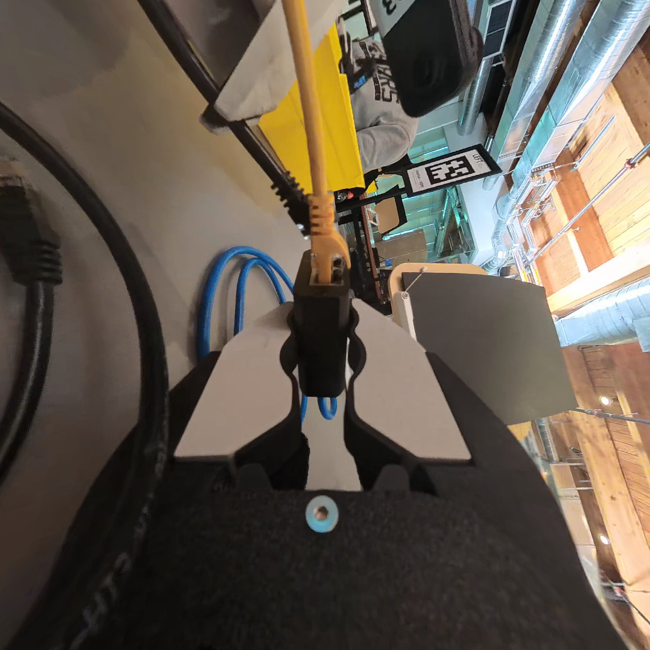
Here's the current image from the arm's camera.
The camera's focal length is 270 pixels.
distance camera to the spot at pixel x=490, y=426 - 6.9 cm
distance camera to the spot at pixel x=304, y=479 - 24.9 cm
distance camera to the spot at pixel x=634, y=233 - 305.6 cm
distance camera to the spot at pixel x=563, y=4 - 256.7 cm
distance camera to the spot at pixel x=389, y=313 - 180.4 cm
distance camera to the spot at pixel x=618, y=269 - 265.8 cm
